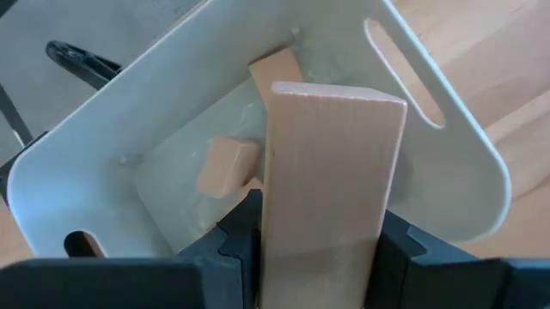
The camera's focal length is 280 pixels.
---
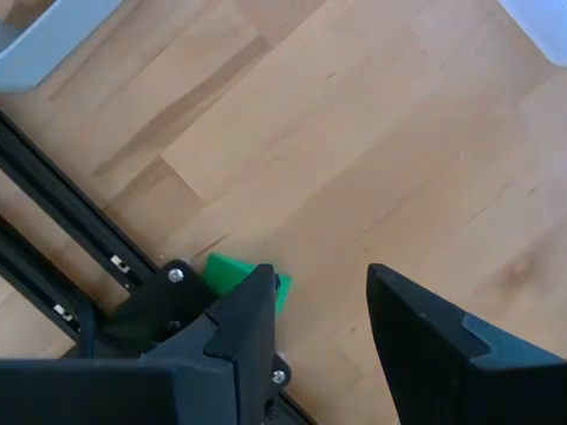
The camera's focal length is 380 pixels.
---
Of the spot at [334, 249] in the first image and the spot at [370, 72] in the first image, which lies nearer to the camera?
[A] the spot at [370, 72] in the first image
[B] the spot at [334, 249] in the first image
[B] the spot at [334, 249] in the first image
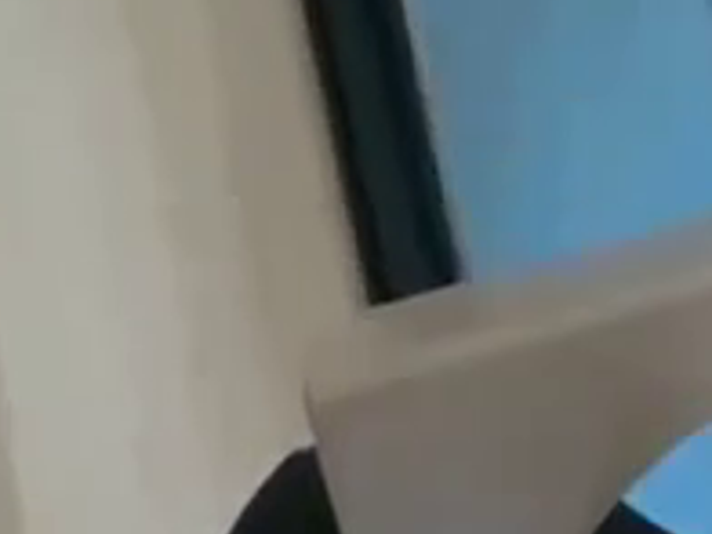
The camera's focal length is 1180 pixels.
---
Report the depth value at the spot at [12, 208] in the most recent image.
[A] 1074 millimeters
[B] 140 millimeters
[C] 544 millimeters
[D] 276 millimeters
[D] 276 millimeters
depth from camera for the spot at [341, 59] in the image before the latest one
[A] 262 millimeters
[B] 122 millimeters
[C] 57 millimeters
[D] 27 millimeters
[A] 262 millimeters
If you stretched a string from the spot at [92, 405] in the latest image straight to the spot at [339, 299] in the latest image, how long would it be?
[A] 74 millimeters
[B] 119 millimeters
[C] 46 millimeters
[A] 74 millimeters
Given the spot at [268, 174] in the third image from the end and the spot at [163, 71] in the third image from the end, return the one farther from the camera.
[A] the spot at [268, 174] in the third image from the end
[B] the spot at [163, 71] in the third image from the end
[B] the spot at [163, 71] in the third image from the end
